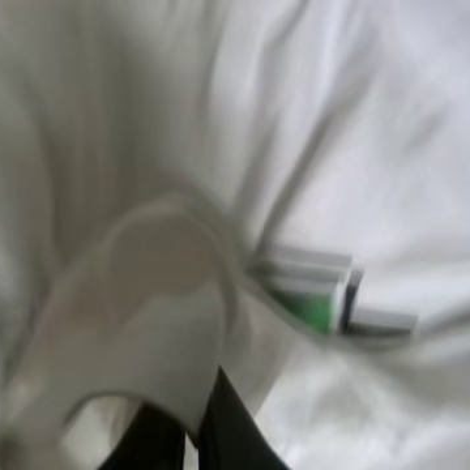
To line the gripper up with the white garment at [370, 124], it needs to move 8.5 cm right.
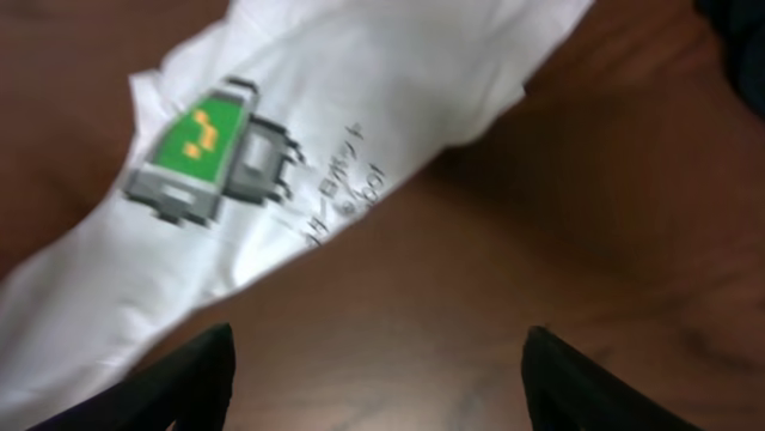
To line the gripper up with the dark garment at [742, 58], it needs to move 25.5 cm right.
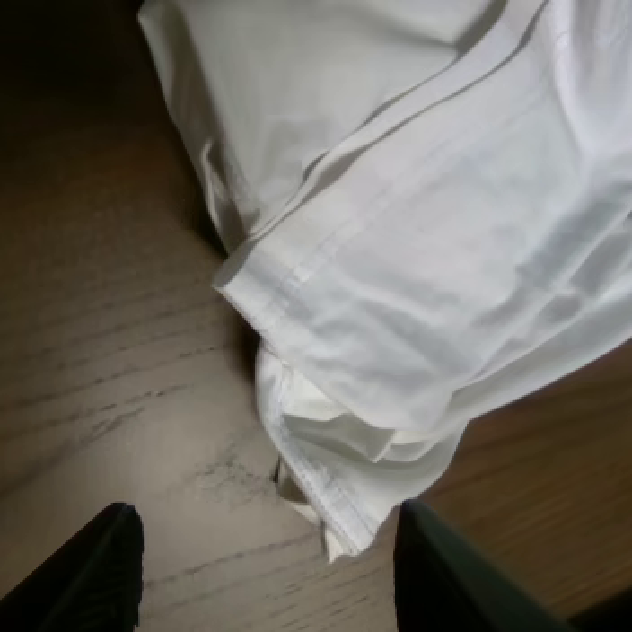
To line the gripper up with the white garment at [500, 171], it needs to move 8.1 cm right.
